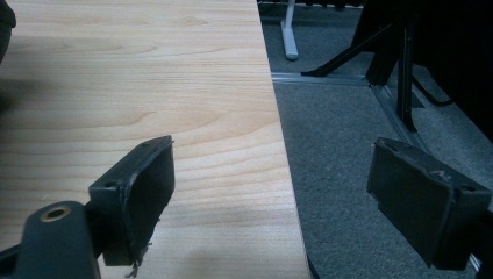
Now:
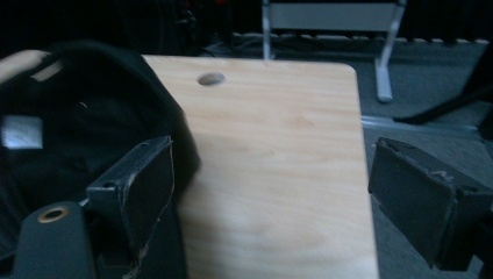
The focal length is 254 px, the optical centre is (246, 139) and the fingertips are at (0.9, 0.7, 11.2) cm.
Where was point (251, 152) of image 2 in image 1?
[127, 49]
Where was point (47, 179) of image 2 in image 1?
out of view
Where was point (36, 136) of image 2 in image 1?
out of view
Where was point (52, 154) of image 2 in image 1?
out of view
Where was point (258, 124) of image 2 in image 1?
[139, 26]
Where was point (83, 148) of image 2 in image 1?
out of view
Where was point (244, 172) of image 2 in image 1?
[117, 68]
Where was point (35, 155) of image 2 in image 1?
out of view
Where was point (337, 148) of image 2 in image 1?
[235, 39]
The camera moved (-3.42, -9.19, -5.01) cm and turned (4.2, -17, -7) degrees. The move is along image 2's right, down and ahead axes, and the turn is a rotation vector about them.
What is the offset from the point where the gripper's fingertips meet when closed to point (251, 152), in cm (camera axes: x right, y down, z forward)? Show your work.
In image 1: (127, 49)
Lens distortion: small
With the camera's turn undone = (127, 49) rotated by (-4.2, 17, 7) degrees = (221, 68)
Shift in y = 68 - 152 = -84 px
Pixels from centre = 68 - 139 = -71 px
Depth = (focal length · move down - pixels from centre · move ahead) / shift = (254 · (-9.19) - (-71) · (-5.01)) / (-84) = (-2334.26 - 355.71) / (-84) = -2689.97 / (-84) = 32.0 cm
Right of the camera = (x - centre x) · depth / focal length = (251 - 246) · 32.0 / 254 = 0.6 cm
Down from the camera = (y - centre y) · depth / focal length = (152 - 139) · 32.0 / 254 = 1.6 cm
From the fingertips = (right, down, depth) - fingertips = (0.6, 1.6, 32.0) - (0.9, 0.7, 11.2) = (-0.3, 0.9, 20.8) cm
Between the fingers? no
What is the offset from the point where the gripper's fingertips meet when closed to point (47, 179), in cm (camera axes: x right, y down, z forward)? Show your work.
In image 1: out of view, so can't triangulate
Estimated depth ≈ 25.1 cm
Right of the camera ≈ -19.9 cm
Down from the camera ≈ 4.0 cm
From the fingertips = (right, down, depth) - fingertips = (-19.9, 4.0, 25.1) - (0.9, 0.7, 11.2) = (-20.8, 3.3, 13.9) cm
Between the fingers? no
